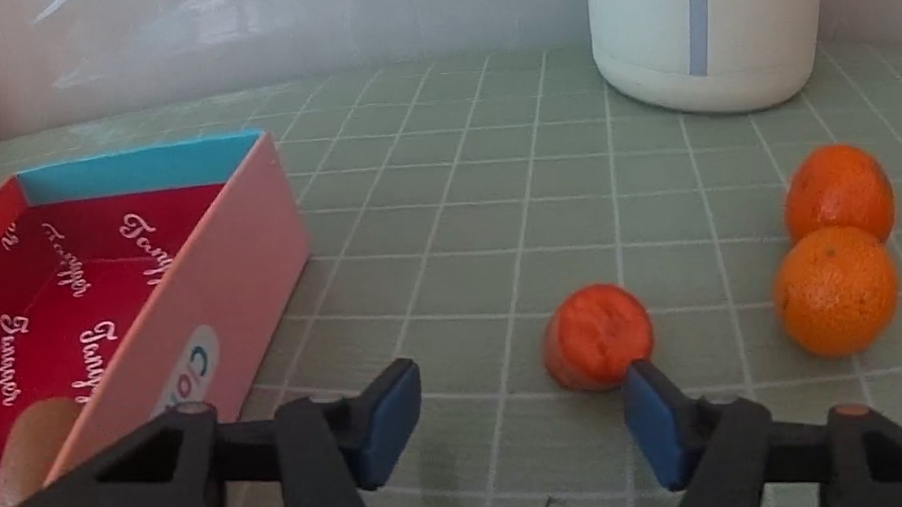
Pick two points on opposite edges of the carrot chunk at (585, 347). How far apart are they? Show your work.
True size ≈ 3.3 cm
Edges: (553, 379), (636, 299)
Apparent size = √((636 - 553)² + (379 - 299)²) = 115 px
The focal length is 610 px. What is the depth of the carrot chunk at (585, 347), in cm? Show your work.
Distance from the camera = focal length × true size / apparent size = 610 × 3.3 / 115 = 17.5 cm
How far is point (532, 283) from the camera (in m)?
0.213
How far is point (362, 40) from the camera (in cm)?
42.2
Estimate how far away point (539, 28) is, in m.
0.405
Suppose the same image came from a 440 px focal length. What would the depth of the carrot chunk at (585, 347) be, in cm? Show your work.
Distance from the camera = focal length × true size / apparent size = 440 × 3.3 / 115 = 12.6 cm
